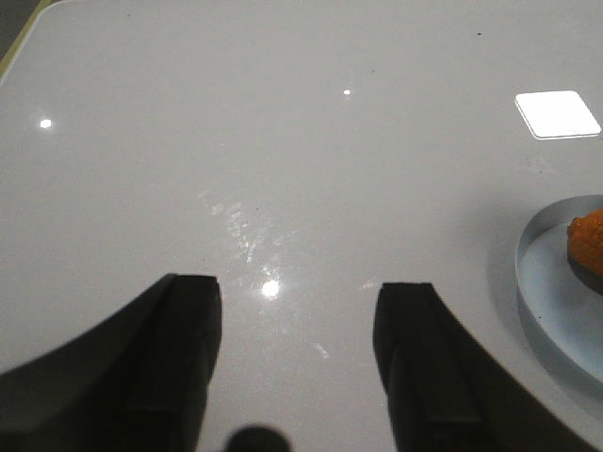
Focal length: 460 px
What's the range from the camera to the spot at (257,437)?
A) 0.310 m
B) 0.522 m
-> A
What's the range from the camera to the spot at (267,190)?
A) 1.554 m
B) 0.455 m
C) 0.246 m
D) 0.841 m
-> B
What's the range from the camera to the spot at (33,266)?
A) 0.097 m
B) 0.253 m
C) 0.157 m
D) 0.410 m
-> D
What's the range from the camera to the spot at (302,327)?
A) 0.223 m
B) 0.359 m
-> B
